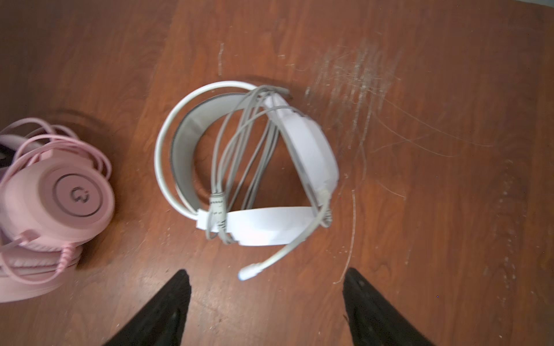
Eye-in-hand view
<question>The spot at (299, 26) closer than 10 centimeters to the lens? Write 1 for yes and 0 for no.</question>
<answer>0</answer>
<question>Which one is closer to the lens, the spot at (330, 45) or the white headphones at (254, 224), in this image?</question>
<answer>the white headphones at (254, 224)</answer>
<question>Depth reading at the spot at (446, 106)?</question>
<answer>27.0 centimeters</answer>
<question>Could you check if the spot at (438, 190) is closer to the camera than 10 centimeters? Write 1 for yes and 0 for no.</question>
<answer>0</answer>
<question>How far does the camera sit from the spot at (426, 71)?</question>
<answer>27.9 centimeters</answer>
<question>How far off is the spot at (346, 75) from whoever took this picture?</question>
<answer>28.6 centimeters</answer>
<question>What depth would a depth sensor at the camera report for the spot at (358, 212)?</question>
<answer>25.9 centimeters</answer>
